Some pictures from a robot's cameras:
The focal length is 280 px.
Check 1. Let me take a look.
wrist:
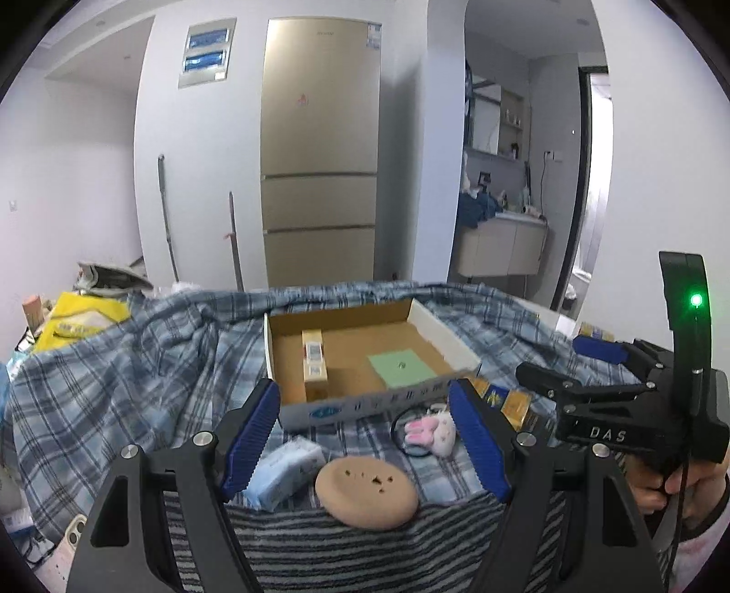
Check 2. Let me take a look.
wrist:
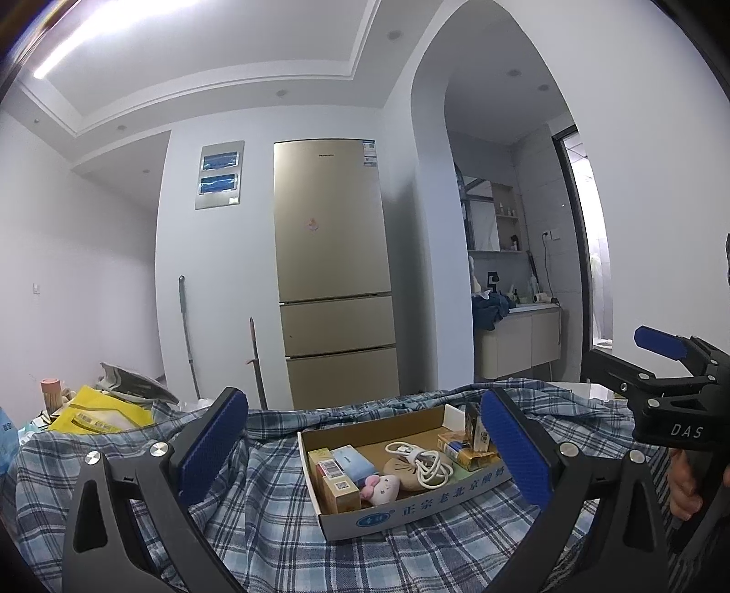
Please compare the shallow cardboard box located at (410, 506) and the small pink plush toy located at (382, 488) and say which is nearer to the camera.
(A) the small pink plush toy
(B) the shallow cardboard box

(B)

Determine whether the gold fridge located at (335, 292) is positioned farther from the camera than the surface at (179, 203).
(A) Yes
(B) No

(B)

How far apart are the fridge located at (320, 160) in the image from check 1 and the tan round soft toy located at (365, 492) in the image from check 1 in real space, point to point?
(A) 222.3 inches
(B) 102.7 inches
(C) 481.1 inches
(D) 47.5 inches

(D)

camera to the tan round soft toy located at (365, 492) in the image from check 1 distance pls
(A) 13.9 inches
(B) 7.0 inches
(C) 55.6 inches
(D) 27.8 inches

(B)

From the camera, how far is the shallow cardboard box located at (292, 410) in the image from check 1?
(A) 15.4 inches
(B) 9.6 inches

(B)

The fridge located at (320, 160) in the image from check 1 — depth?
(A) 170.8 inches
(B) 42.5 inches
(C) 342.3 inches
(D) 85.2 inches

(B)

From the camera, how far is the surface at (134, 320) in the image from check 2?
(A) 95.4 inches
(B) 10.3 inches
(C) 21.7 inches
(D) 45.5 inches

(A)

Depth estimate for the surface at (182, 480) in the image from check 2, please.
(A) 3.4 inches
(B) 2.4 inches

(B)

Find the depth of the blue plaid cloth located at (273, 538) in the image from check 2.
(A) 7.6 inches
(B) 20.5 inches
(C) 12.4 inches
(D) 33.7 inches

(A)

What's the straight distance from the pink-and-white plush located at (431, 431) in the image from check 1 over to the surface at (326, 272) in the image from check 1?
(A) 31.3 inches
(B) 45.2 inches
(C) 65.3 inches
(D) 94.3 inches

(B)

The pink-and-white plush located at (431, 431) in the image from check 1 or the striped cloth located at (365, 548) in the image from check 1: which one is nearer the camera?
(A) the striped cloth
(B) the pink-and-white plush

(A)

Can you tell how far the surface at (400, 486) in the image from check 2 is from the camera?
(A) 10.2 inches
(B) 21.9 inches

(A)

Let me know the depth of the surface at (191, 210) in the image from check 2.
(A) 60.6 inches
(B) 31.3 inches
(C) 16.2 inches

(A)

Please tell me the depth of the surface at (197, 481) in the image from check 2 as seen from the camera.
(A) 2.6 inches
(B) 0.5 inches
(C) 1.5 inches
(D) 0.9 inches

(A)

